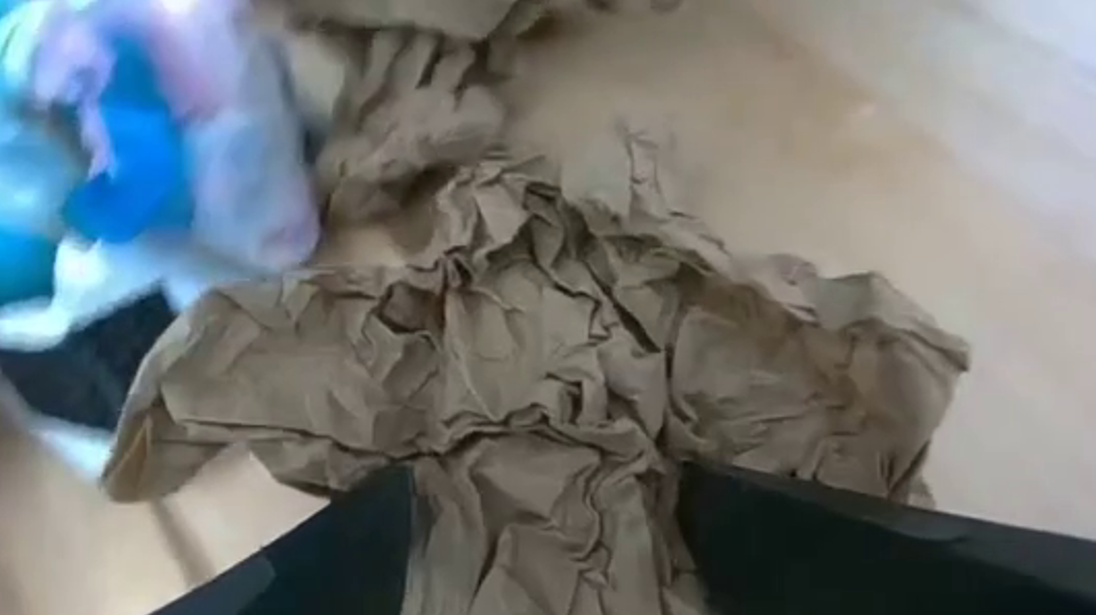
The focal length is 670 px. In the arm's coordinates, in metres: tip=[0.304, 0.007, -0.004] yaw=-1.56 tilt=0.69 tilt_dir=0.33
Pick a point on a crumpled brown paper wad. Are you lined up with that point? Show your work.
Crumpled brown paper wad: at (531, 401)
Going straight down, the gripper lands at: (549, 486)
Offset right in the picture ≈ -0.002 m
Offset up in the picture ≈ 0.013 m
Picture right, in the arm's axes = (cos(yaw), sin(yaw)) = (cos(-1.56), sin(-1.56)) = (0.011, -1.000)
Picture up, in the arm's axes = (-sin(yaw), cos(yaw)) = (1.000, 0.011)
Move = offset right * picture right + offset up * picture up = -0.002 * (0.011, -1.000) + 0.013 * (1.000, 0.011) = (0.013, 0.002) m
Target = tip + move = (0.304, 0.007) + (0.013, 0.002) = (0.317, 0.009) m
Length of the move = sqrt(0.013^2 + 0.002^2) = 0.013 m
Lined up (within 0.02 m)? 0.013 < 0.02, so yes
